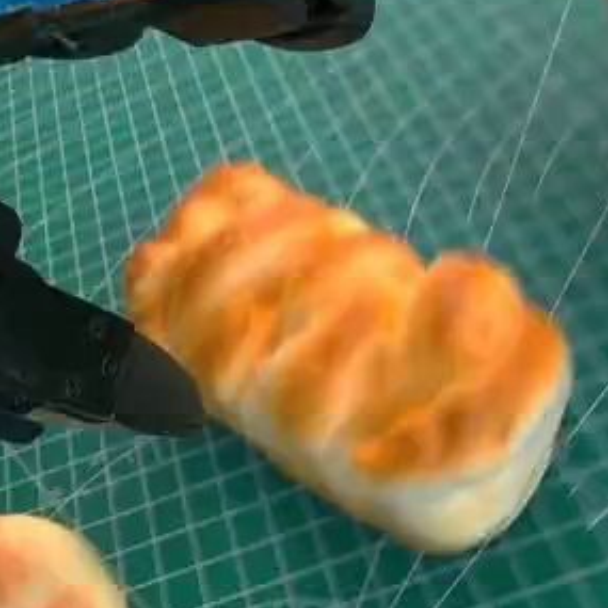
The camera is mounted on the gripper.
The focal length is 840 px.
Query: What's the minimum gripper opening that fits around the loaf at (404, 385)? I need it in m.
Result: 0.056
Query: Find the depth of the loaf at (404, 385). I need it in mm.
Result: 171
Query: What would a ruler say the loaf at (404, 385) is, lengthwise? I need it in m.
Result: 0.101
